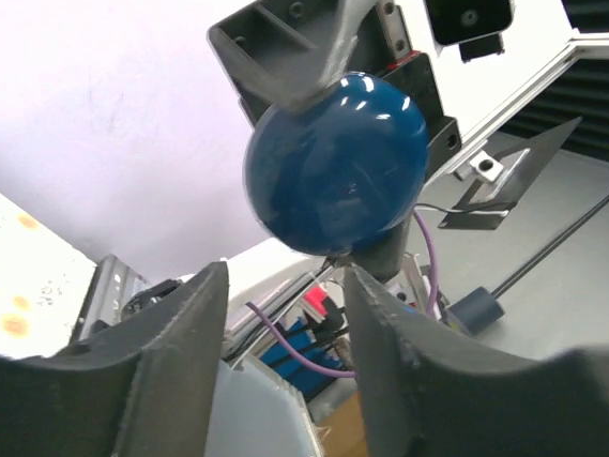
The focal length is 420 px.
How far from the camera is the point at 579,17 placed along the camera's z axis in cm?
263.5

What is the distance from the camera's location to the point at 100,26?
0.597m

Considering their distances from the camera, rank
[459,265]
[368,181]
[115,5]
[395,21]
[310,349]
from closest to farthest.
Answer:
[368,181]
[395,21]
[115,5]
[310,349]
[459,265]

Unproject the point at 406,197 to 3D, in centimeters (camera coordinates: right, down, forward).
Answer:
(3.8, -1.2, 15.9)

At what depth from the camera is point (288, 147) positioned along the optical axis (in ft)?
0.465

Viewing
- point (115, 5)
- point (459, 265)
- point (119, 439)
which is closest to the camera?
point (119, 439)

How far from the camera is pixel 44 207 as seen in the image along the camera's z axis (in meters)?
0.666

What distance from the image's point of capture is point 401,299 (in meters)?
0.964

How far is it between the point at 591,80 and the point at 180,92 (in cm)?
332.3

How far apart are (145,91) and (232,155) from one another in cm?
17.5

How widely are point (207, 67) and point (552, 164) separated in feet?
11.826

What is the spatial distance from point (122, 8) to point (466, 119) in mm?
630

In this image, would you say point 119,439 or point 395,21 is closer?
point 119,439

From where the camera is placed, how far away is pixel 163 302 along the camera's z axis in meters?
0.104

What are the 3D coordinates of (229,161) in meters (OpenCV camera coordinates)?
(-0.132, -0.119, 0.733)

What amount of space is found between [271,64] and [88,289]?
0.589 metres

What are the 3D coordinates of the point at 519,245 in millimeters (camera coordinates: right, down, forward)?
(1605, 127, 3176)

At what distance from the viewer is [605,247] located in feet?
9.376

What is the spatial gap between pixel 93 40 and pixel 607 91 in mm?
3368

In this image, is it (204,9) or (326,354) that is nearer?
(204,9)

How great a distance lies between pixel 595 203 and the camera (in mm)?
3089

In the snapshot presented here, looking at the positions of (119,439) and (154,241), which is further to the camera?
(154,241)

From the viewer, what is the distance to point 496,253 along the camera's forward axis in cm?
323.0
